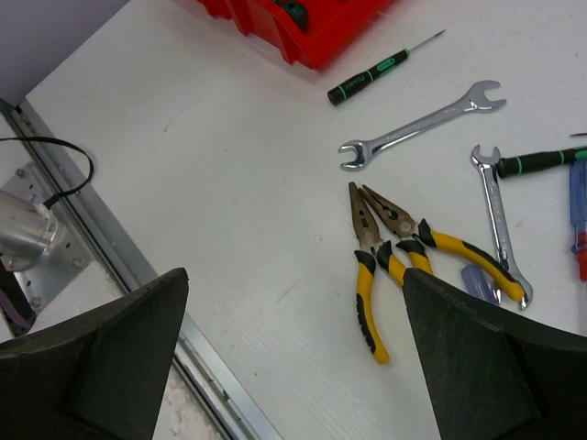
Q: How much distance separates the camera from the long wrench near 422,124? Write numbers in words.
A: three hundred fifty-six millimetres
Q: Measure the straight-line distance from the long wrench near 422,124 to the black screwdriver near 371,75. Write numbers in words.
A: seventy-nine millimetres
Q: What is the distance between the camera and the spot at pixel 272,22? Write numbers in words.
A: three hundred seventy-four millimetres
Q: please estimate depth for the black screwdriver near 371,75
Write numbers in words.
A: three hundred eighty-three millimetres
